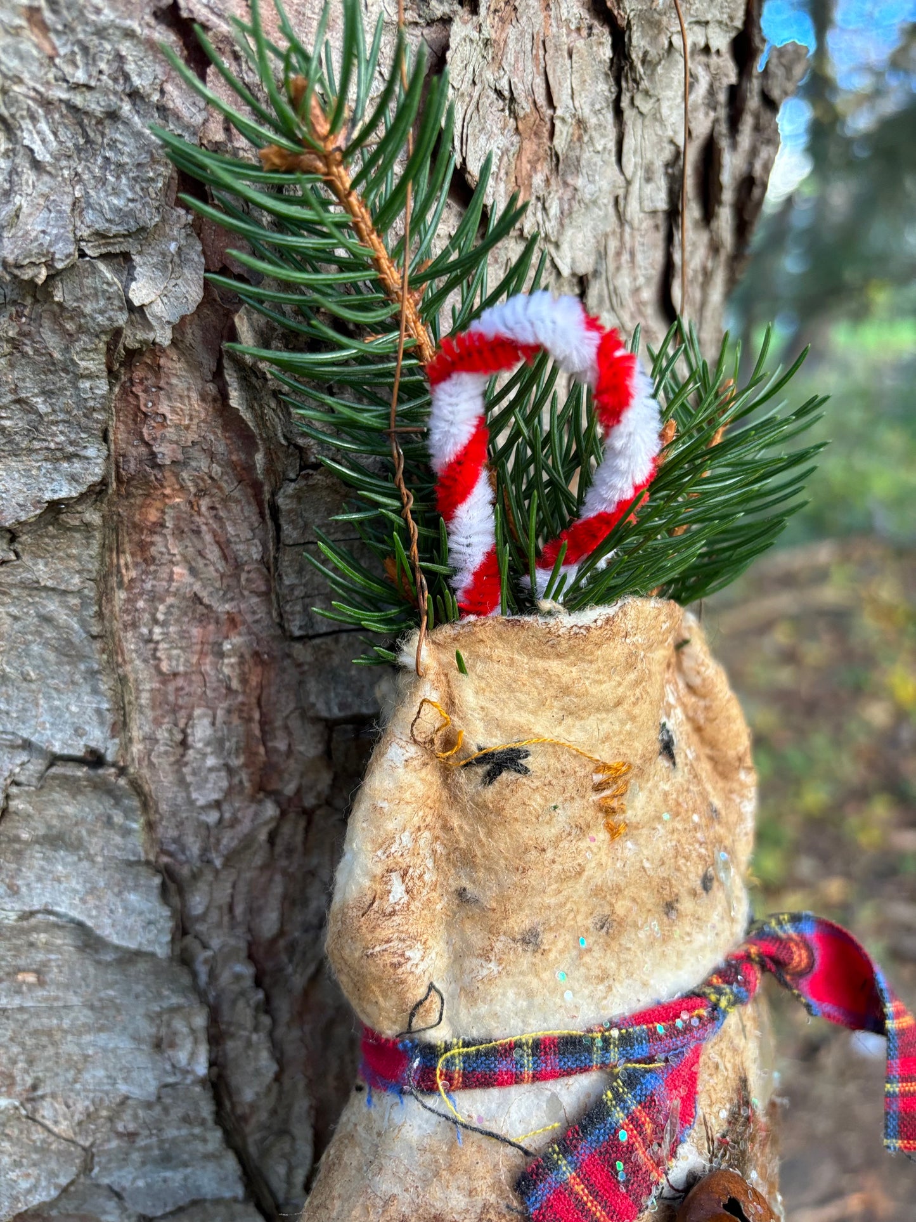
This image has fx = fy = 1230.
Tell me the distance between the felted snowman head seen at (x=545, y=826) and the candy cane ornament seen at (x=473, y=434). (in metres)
0.066
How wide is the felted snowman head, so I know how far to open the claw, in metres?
0.068
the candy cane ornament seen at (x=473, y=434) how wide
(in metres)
0.035
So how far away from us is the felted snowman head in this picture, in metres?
0.205
